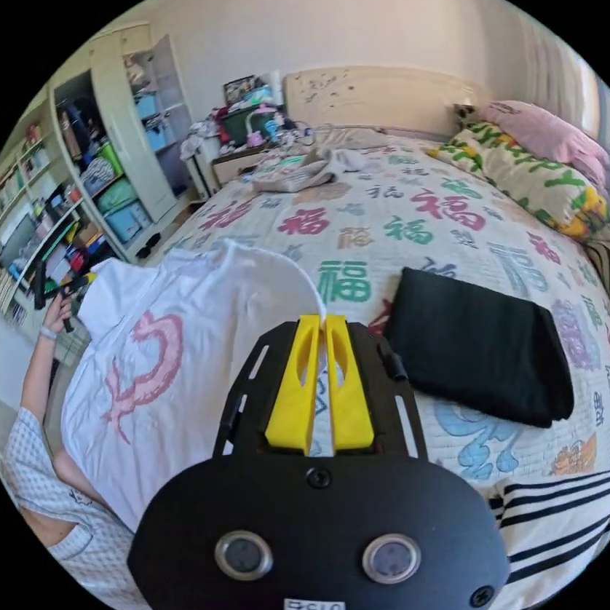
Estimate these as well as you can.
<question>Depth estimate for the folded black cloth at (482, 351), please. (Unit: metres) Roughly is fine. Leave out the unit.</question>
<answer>0.18</answer>
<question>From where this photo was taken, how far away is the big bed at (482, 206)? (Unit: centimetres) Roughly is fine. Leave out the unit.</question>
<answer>41</answer>
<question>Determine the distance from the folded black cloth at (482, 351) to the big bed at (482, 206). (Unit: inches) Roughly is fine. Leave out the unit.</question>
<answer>20</answer>
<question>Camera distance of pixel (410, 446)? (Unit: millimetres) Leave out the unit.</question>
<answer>51</answer>
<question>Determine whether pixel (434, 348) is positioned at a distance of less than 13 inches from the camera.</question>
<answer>Yep.</answer>
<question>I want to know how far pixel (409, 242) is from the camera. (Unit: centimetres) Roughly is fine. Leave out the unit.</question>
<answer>33</answer>
